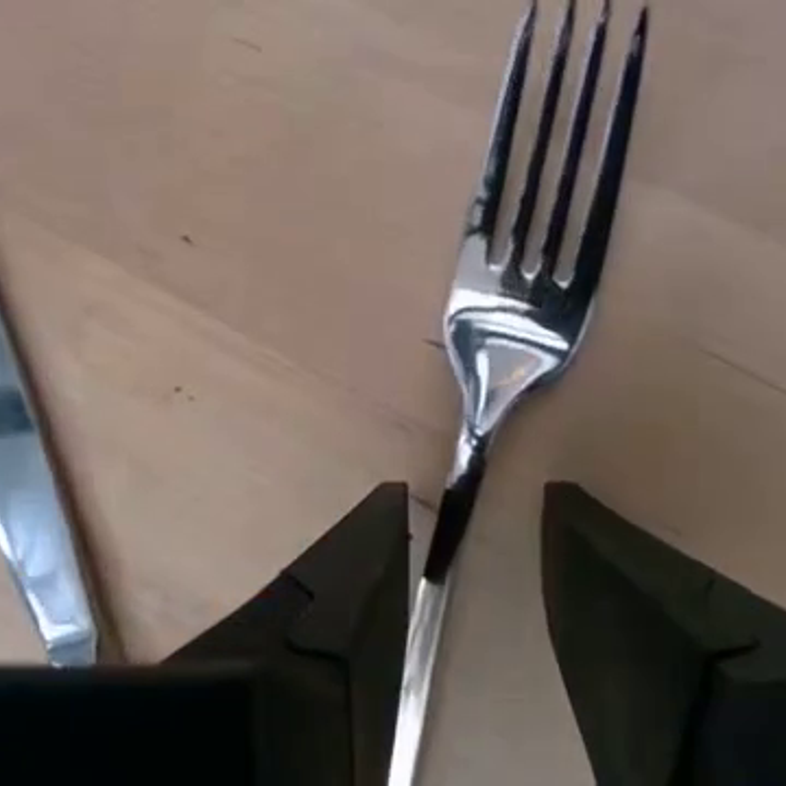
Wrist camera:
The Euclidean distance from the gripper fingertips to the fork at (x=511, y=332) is 3.0 centimeters.
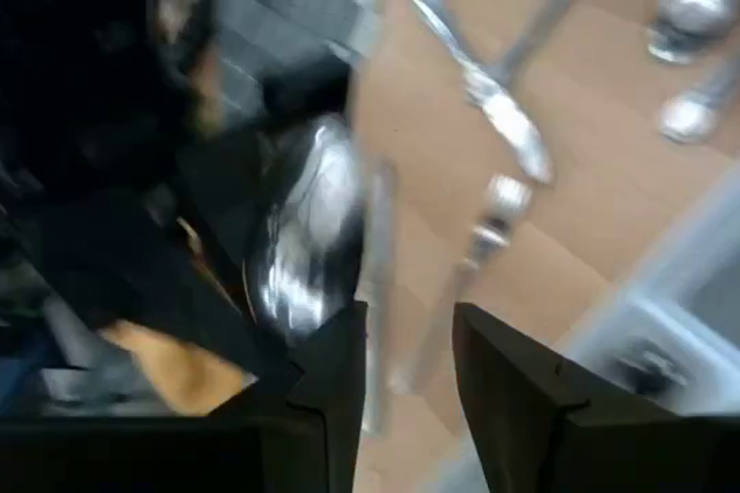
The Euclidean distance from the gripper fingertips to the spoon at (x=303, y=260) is 3.9 centimeters.
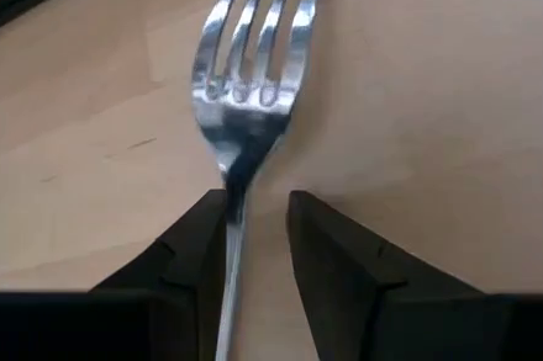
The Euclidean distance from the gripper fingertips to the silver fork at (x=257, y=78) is 3.5 centimeters.
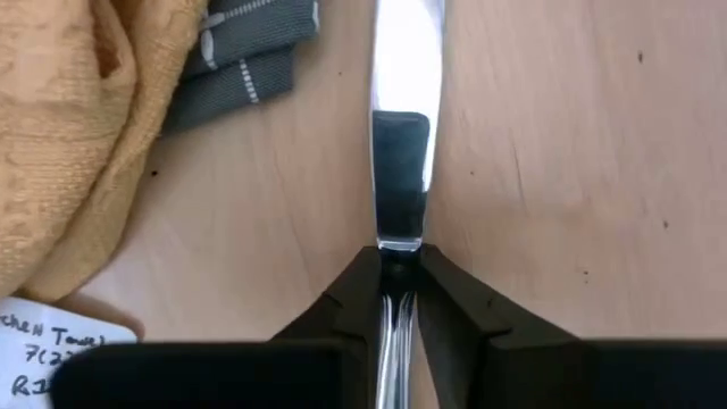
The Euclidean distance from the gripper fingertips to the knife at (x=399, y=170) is 2.9 centimeters.
